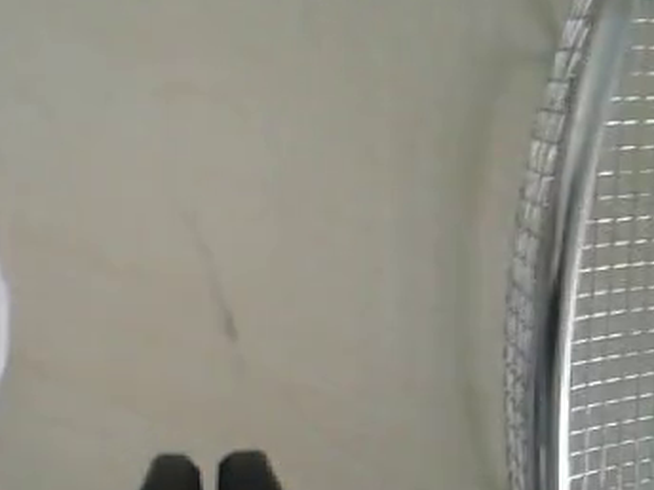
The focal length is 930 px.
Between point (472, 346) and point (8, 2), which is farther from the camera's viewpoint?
point (472, 346)

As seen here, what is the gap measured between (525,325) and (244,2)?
0.298ft

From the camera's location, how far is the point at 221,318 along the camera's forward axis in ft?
0.703

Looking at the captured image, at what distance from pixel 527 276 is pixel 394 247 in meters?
0.051

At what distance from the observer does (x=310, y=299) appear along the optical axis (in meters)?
0.224

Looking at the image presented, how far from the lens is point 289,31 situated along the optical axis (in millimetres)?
212

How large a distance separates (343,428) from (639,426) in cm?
9.2

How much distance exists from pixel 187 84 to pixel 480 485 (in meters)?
0.132

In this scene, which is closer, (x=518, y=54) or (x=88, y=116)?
(x=88, y=116)

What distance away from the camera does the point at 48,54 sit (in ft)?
0.620

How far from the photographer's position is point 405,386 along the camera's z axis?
9.43 inches

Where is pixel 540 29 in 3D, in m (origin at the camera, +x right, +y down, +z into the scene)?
(0.052, -0.053, 0.240)

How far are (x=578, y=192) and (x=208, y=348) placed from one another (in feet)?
0.289

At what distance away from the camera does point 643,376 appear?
27.2 centimetres

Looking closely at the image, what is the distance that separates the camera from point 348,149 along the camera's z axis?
0.729 ft

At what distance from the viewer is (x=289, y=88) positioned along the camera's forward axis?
214mm

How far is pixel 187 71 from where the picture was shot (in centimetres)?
20.2

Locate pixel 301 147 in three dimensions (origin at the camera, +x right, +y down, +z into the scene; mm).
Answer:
(-6, -23, 217)

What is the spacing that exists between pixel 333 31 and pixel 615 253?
0.100m

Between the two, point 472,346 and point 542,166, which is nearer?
point 542,166

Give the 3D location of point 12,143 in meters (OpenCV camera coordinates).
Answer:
(-0.065, -0.021, 0.188)
